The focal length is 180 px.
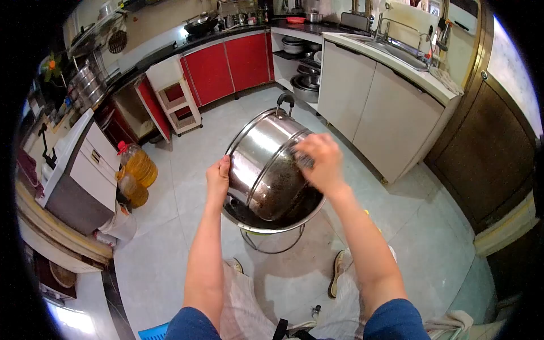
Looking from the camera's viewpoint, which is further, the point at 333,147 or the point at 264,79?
the point at 264,79

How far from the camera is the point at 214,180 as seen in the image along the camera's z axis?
0.396 meters

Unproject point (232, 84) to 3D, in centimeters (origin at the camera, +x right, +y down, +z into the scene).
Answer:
(-47.5, -89.4, 146.2)

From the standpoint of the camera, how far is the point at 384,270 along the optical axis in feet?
0.797

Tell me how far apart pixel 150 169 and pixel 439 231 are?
219.6cm

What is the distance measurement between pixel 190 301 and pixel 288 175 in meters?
0.344

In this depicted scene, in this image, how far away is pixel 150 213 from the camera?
0.968 m

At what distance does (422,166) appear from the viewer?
3.512ft

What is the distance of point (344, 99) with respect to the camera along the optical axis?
3.160 ft

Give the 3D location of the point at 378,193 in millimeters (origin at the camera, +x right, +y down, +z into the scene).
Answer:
(604, 99, 970)

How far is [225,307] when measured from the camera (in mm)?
313

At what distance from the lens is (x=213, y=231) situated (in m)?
0.361

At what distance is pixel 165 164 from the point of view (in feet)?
3.936

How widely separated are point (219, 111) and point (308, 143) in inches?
56.84

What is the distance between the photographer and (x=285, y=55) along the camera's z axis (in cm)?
133.1

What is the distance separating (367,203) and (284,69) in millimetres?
1403

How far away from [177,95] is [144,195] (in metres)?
0.834

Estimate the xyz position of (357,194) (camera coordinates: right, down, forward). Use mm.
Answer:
(456, 101, 982)

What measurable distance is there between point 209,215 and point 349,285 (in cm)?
38.9
